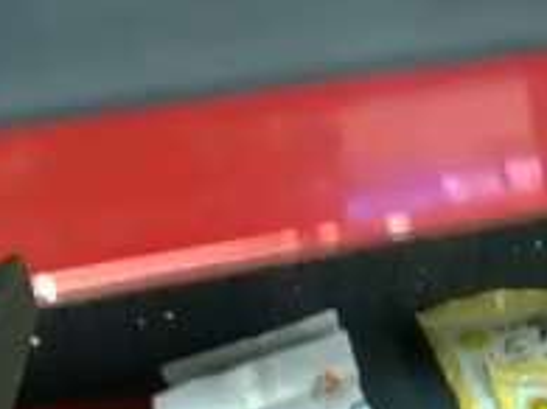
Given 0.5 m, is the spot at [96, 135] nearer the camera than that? yes
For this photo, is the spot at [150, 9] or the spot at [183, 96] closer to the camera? spot at [183, 96]
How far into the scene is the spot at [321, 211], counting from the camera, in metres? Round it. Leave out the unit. 0.23
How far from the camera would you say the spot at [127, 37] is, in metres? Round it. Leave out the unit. 0.24
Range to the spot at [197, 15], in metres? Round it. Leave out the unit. 0.25
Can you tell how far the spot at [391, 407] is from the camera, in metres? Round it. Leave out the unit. 0.66
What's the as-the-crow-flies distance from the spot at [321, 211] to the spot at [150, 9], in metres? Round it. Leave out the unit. 0.07
